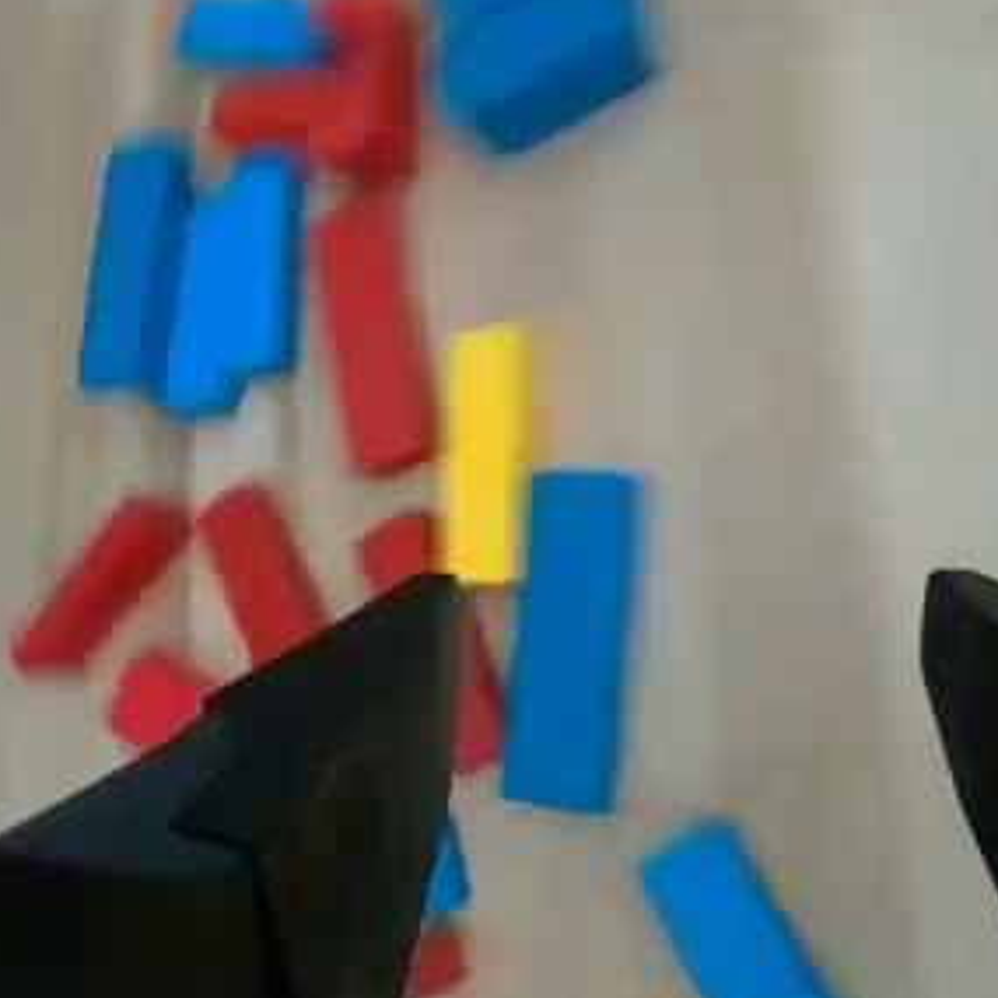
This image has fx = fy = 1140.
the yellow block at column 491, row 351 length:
7.5 cm
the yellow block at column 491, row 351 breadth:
2.6 cm
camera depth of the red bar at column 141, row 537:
38.0 cm
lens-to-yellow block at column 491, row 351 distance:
33.4 cm
